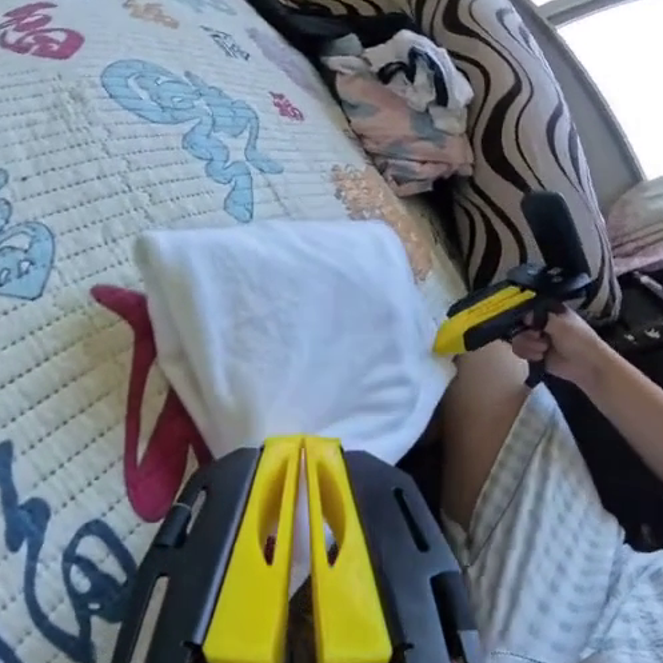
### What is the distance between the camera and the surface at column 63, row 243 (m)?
0.156 meters

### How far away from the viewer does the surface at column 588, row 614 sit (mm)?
219 millimeters

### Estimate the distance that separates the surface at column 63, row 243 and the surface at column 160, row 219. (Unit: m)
0.062 meters

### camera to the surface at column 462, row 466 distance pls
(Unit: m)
0.412 meters

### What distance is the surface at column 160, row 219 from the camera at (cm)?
20.6 centimeters

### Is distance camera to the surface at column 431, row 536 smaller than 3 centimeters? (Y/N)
N

